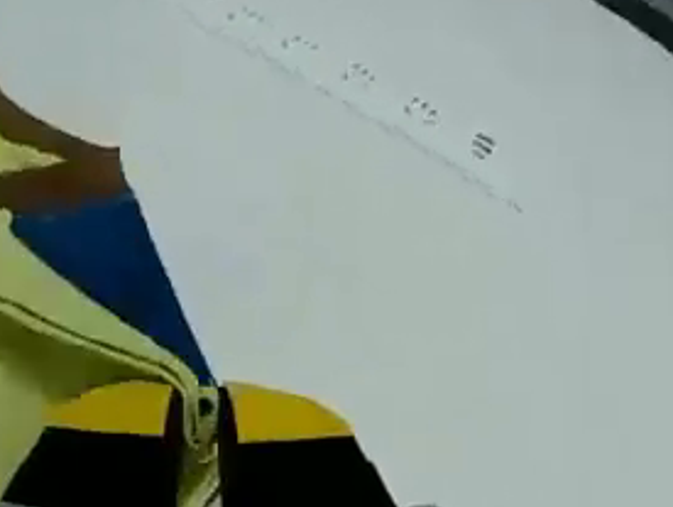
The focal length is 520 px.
The depth of point (192, 123) exceeds that of point (260, 302) by 43 millimetres.
The depth of point (451, 300) is 216 millimetres.
From the lens, point (160, 209) is about 192 millimetres away.
A string stretched from point (160, 209) to point (260, 302) would measure 54 millimetres.
Of point (74, 192) and point (522, 96), the more remote from the camera is point (522, 96).
Measured point to point, point (197, 216) and point (522, 96) are 279 millimetres apart.
Between point (451, 300) and point (74, 192), the distance is 157 millimetres.
The depth of point (197, 216) is 197 millimetres.
